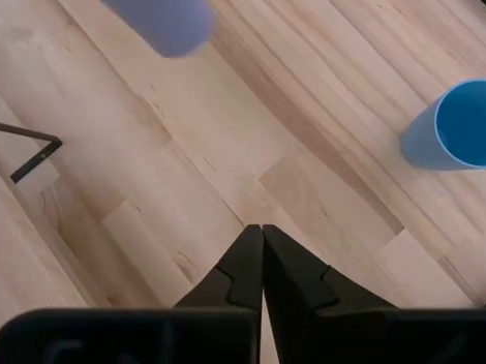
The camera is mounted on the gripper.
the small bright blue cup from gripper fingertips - 35.1 cm
